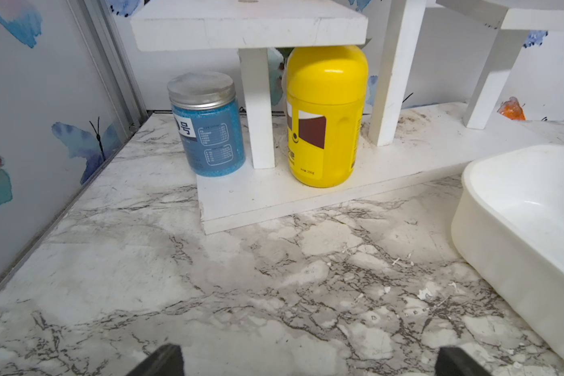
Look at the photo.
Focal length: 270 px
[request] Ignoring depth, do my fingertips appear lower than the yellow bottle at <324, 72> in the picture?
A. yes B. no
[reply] A
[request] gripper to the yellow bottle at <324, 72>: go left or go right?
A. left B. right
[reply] B
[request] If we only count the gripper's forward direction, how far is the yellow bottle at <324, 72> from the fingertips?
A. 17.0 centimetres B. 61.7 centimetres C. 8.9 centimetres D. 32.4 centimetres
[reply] A
